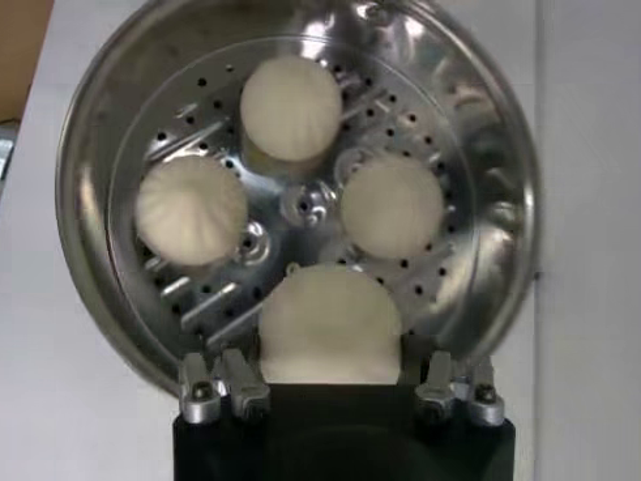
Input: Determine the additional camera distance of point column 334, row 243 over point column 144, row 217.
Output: 55 millimetres
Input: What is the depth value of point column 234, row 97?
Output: 335 millimetres
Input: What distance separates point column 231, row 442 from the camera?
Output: 131 millimetres
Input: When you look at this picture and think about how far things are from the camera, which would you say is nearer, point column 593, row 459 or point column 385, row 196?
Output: point column 385, row 196
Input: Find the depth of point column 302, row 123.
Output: 301 millimetres
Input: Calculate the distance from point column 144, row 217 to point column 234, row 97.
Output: 126 millimetres
